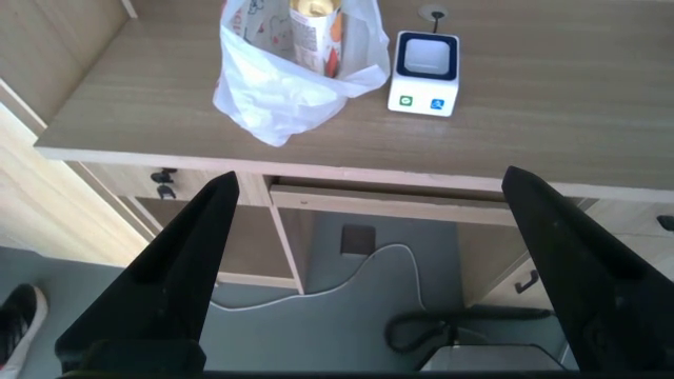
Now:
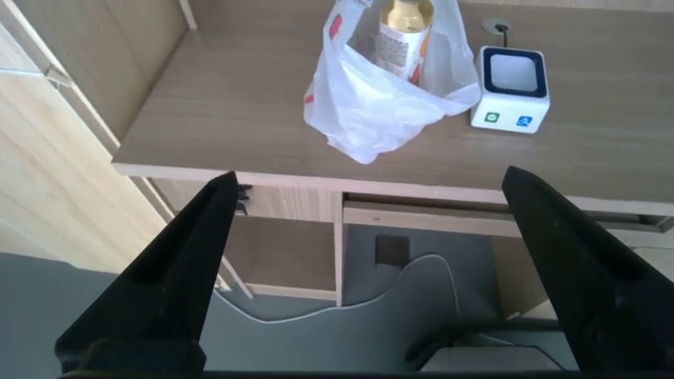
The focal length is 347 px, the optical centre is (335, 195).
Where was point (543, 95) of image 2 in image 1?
[453, 78]
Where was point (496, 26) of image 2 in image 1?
[432, 13]
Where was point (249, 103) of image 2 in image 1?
[176, 89]
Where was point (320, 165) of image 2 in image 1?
[234, 148]
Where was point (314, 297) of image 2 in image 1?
[274, 285]
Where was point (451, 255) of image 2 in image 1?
[415, 244]
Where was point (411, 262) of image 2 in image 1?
[375, 251]
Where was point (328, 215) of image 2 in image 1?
[257, 198]
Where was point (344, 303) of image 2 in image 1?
[307, 291]
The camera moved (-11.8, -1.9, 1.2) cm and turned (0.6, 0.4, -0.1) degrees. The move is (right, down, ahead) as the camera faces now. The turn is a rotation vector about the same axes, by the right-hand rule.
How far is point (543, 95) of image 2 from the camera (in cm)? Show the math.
Same point in image 1: (453, 78)
Lens distortion: small
Corrected for the turn = (453, 78) rotated by (-0.6, -0.4, 0.1) degrees = (450, 83)
Disparity in x = 450 - 543 = -93 px
Pixels from centre = 450 - 335 = 115 px
Depth = (focal length · move right - pixels from centre · move ahead) / disparity = (347 · (-11.8) - 115 · 1.2) / (-93) = (-4094.6 - 138) / (-93) = -4232.6 / (-93) = 45.5 cm
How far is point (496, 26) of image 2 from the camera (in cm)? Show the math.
Same point in image 1: (432, 13)
Lens distortion: small
Corrected for the turn = (432, 13) rotated by (-0.6, -0.4, 0.1) degrees = (429, 18)
Disparity in x = 429 - 496 = -67 px
Pixels from centre = 429 - 335 = 94 px
Depth = (focal length · move right - pixels from centre · move ahead) / disparity = (347 · (-11.8) - 94 · 1.2) / (-67) = (-4094.6 - 112.8) / (-67) = -4207.4 / (-67) = 62.8 cm
